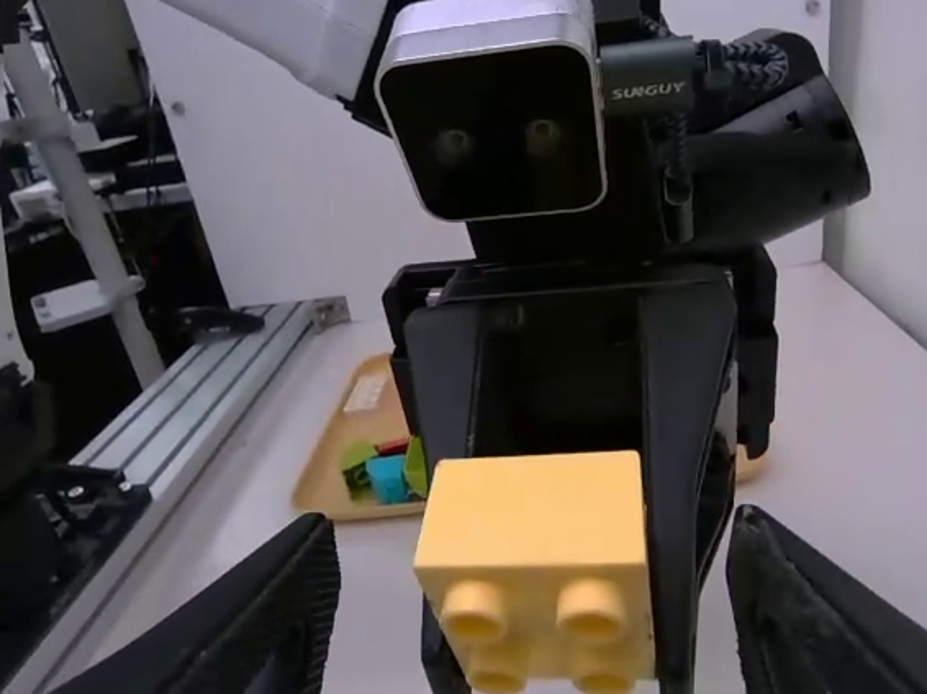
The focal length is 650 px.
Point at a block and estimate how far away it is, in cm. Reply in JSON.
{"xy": [533, 514], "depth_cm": 9.1}
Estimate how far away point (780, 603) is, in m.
0.075
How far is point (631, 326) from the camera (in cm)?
15.1
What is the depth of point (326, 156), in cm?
78.7
